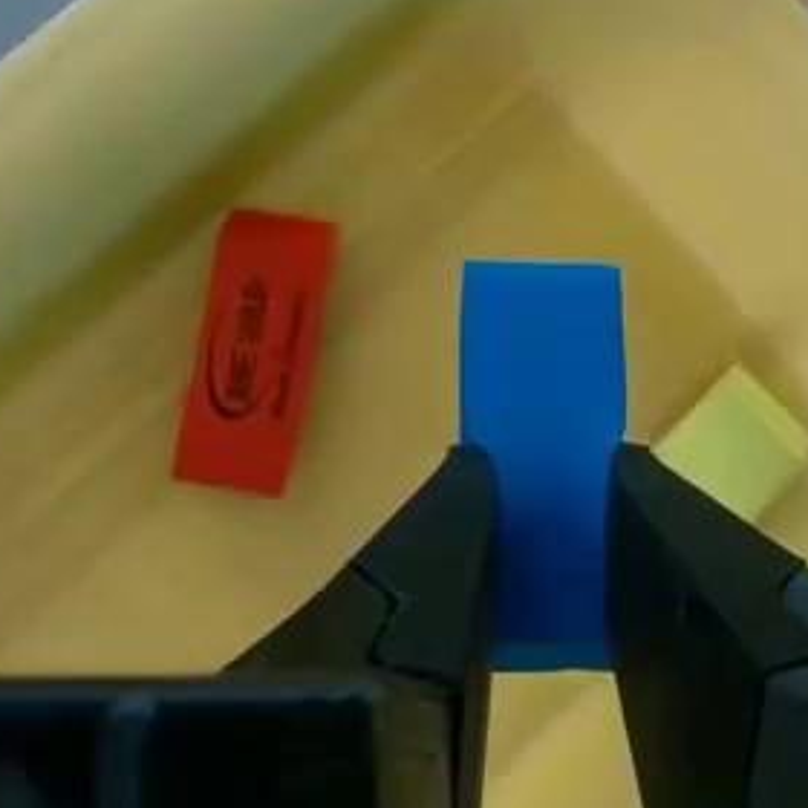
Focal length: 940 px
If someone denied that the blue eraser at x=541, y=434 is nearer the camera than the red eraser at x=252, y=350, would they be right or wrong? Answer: wrong
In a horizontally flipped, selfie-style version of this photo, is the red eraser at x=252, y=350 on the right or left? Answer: right
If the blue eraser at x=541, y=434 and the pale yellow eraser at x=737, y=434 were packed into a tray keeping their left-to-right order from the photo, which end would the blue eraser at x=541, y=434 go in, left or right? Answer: left
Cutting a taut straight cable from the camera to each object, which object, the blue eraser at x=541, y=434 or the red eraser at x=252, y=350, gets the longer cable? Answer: the red eraser
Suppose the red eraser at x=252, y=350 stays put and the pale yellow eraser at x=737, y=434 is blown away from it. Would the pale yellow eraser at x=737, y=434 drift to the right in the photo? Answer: yes
